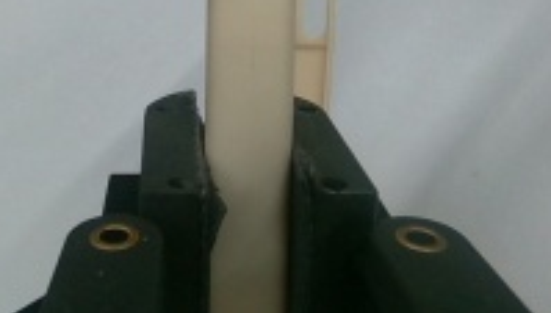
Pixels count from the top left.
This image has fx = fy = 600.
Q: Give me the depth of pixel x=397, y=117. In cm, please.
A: 21.6 cm, roughly.
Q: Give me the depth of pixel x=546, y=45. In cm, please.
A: 21.7 cm, roughly.
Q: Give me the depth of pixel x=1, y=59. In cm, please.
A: 28.8 cm, roughly.
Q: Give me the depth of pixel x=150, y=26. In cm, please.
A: 27.2 cm, roughly.
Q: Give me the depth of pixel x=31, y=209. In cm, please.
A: 23.4 cm, roughly.
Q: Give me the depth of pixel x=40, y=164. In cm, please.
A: 24.5 cm, roughly.
